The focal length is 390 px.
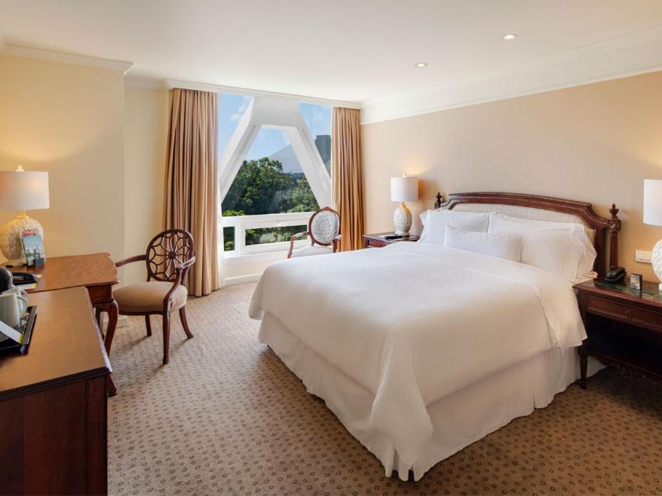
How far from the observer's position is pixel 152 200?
199 inches

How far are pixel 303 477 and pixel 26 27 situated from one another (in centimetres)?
381

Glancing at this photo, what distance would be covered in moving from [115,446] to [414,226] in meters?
4.15

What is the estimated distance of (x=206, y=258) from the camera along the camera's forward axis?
17.3ft

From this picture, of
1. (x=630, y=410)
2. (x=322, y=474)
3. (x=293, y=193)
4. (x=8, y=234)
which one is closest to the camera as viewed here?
(x=322, y=474)

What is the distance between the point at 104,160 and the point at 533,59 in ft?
14.2

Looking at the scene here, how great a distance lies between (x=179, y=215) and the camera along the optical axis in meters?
5.04

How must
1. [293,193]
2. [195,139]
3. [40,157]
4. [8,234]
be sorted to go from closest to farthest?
[8,234], [40,157], [195,139], [293,193]

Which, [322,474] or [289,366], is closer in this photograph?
[322,474]

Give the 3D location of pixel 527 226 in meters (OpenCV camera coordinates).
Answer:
(1.76, -0.20, 3.44)

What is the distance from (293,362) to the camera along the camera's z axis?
310cm

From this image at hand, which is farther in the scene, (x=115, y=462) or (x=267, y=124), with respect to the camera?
(x=267, y=124)

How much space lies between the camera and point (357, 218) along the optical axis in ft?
20.7

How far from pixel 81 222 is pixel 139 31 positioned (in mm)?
1930

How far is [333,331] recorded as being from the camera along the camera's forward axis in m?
2.40

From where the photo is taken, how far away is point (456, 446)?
2.18m

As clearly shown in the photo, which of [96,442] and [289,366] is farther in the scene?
[289,366]

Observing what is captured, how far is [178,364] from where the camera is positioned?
10.9 feet

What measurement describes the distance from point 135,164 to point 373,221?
340 centimetres

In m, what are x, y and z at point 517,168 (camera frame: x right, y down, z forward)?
(1.91, -0.81, 3.94)

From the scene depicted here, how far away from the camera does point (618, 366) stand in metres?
2.59

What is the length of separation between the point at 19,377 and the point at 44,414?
0.14 metres

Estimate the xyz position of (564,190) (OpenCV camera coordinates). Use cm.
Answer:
(216, -53, 353)
